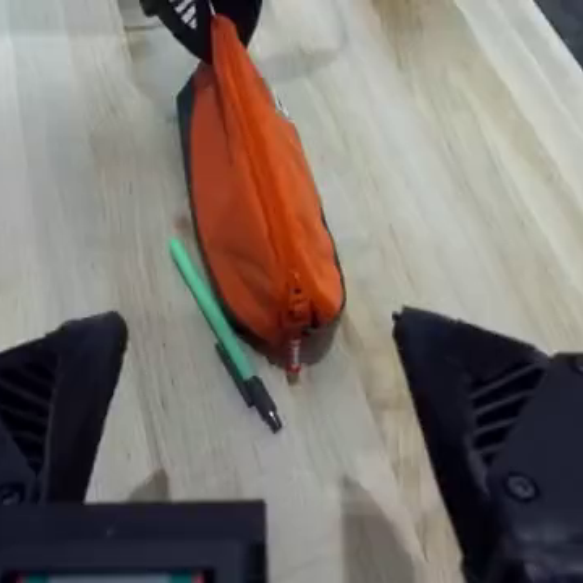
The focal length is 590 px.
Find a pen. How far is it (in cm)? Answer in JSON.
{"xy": [251, 387], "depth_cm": 36.0}
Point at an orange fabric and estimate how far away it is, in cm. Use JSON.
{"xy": [266, 240], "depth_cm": 32.2}
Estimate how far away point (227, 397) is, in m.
0.362
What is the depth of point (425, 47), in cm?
53.9
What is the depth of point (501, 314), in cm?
41.3
